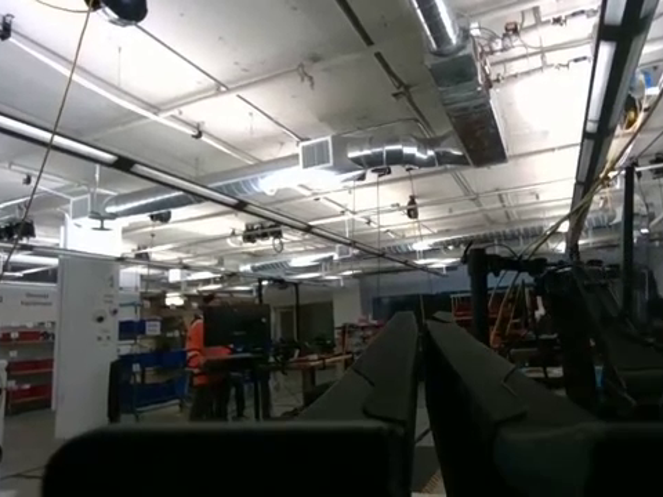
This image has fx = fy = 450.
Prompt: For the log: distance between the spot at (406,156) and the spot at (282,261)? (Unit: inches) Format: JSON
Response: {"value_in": 98.6}

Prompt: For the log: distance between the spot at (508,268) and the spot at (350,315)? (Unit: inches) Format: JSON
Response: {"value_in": 162.2}

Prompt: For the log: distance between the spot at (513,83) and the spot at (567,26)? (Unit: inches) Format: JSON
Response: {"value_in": 22.1}

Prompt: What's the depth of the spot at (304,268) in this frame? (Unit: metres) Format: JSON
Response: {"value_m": 5.691}

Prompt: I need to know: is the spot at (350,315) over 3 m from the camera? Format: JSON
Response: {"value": true}

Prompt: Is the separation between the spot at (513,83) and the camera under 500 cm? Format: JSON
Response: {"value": true}

